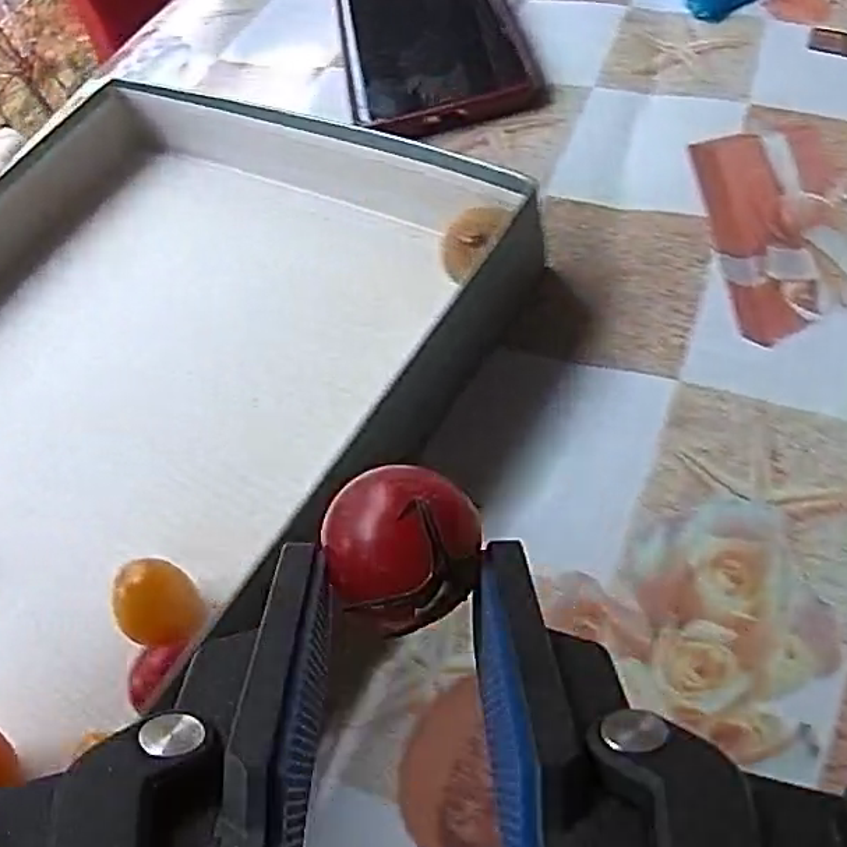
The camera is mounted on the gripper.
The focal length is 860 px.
Suppose we store range-from-camera for the red cherry tomato at (398, 530) and the yellow tomato at (156, 597). Which gets the maximum of the two ranges, the yellow tomato at (156, 597) or the red cherry tomato at (398, 530)?

The yellow tomato

In the camera's view, which way would the yellow tomato at (156, 597) need to slide to line up with the red cherry tomato at (398, 530): right or left?

Right

If I nudge the yellow tomato at (156, 597) away from the red cherry tomato at (398, 530), which way does it travel in the photo, right or left?

Left

If the only one of the red cherry tomato at (398, 530) and the yellow tomato at (156, 597) left unmoved is the one nearest the lens, is the red cherry tomato at (398, 530) left unmoved?

Yes

